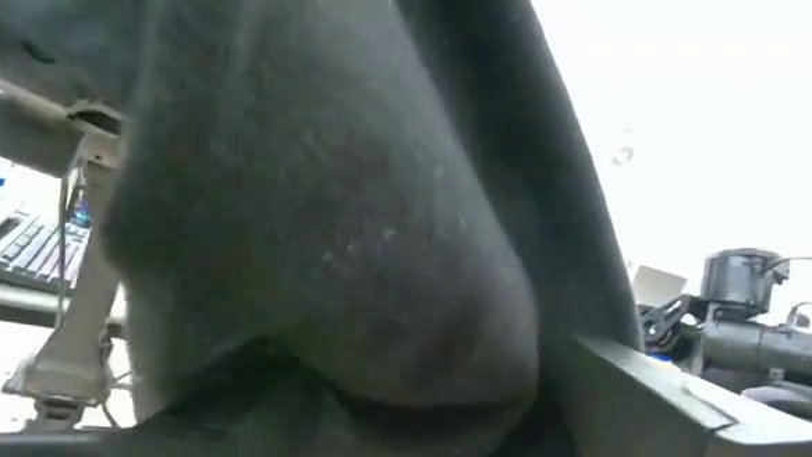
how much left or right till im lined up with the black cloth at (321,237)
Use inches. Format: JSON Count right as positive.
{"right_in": -0.9}

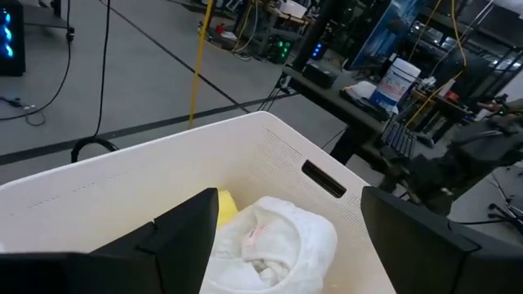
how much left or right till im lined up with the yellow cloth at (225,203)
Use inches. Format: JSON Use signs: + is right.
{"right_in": -3.0}

